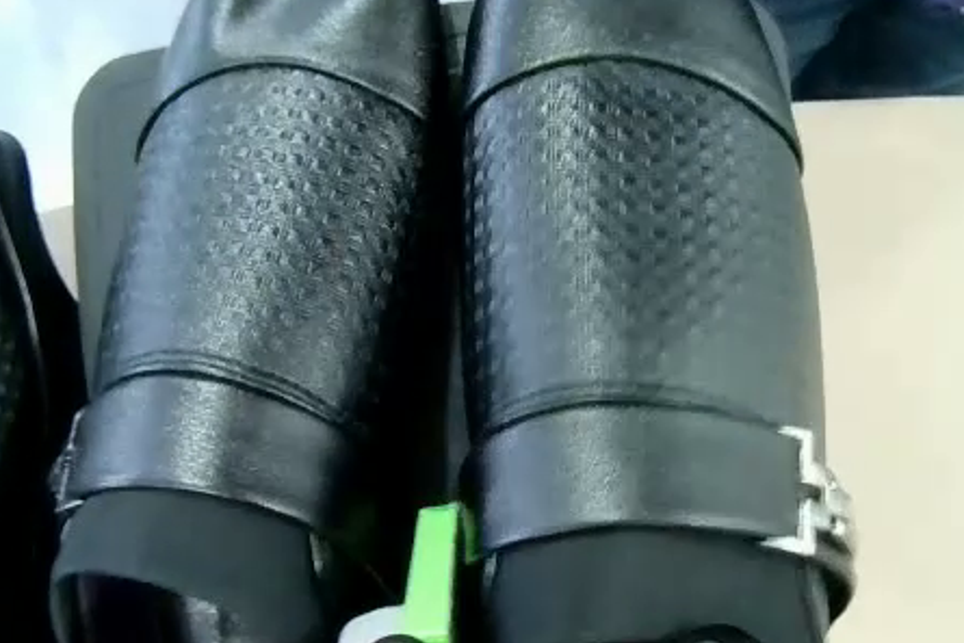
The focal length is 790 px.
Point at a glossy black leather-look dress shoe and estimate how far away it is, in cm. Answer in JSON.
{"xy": [239, 503], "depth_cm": 12.8}
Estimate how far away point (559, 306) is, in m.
0.126
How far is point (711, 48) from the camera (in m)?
0.143
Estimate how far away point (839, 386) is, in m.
0.291
